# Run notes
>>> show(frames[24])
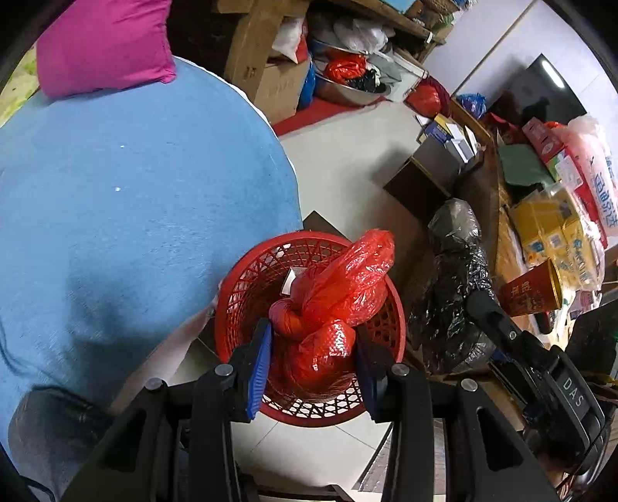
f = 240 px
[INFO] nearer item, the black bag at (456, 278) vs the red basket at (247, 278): The black bag.
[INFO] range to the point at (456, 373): 0.126 metres.
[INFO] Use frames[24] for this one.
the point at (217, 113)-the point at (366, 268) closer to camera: The point at (366, 268).
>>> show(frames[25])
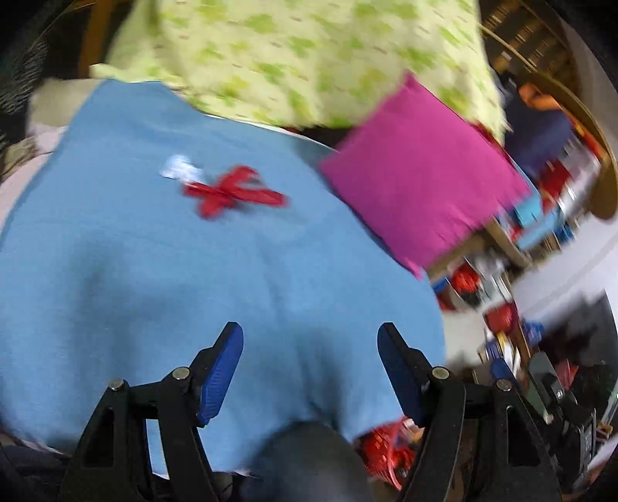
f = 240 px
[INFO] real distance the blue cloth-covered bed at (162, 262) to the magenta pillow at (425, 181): 0.498 metres.
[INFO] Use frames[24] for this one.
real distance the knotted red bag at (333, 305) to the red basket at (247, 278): 0.192 metres.
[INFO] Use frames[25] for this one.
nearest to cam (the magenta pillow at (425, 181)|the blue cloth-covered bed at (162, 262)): The blue cloth-covered bed.
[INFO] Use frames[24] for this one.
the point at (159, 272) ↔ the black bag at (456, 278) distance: 0.244 metres.
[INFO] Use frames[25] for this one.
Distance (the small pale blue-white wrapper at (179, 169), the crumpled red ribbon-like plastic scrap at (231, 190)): 0.114 metres.
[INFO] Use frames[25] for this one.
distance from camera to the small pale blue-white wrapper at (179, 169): 0.357 metres.
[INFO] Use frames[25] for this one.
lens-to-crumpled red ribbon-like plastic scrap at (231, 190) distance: 0.372 metres.
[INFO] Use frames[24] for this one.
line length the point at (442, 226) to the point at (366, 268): 0.074 metres.
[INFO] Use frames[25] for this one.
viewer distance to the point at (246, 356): 0.276 metres.
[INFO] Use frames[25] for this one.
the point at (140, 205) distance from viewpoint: 0.313 metres.
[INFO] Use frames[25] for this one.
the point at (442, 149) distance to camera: 0.392 metres.
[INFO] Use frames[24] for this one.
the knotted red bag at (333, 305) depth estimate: 0.110 metres.
